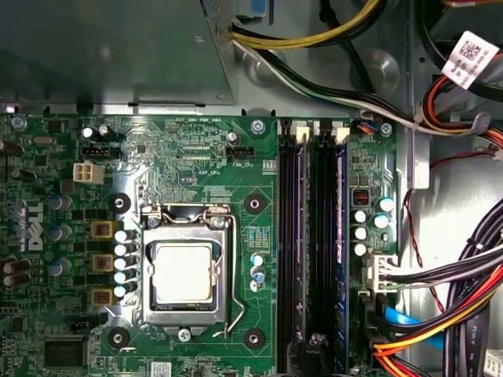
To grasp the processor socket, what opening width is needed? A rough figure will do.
0.03 m.
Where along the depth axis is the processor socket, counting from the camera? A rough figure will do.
0.19 m.
